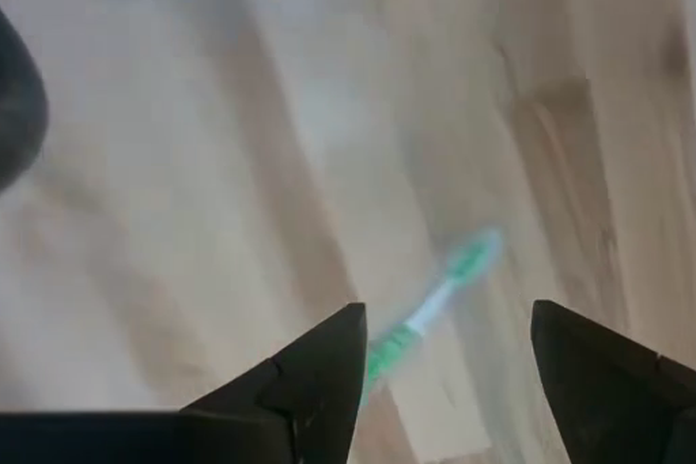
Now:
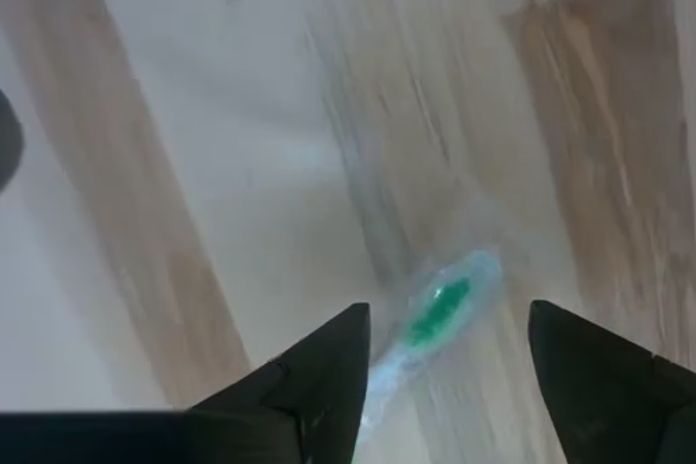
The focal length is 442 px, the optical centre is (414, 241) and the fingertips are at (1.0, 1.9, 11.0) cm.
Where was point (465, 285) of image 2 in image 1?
[481, 248]
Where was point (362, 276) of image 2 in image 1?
[422, 240]
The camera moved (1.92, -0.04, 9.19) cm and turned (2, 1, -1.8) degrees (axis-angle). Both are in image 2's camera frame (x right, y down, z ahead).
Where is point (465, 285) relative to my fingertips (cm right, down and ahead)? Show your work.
In image 1: (481, 248)
Lens distortion: small
Corrected for the turn = (481, 248) rotated by (-2, -1, 1.8) degrees = (473, 265)
Disparity in y = 265 − 285 = -20 px
Pixels from centre = 265 − 241 = 24 px
Depth = (focal length × move down − pixels from centre × move ahead) / disparity = (442 × (-0.04) − 24 × 9.19) / (-20) = (-17.68 − 220.56) / (-20) = -238.24 / (-20) = 11.9 cm
Right of the camera = (x − centre x) × depth / focal length = (465 − 414) × 11.9 / 442 = 1.4 cm
Down from the camera = (y − centre y) × depth / focal length = (285 − 241) × 11.9 / 442 = 1.2 cm
Offset = (right, down, depth) − fingertips = (1.4, 1.2, 11.9) − (1.0, 1.9, 11.0) = (0.4, -0.7, 0.9) cm
If I closed now, would that point be between the fingertips? maybe
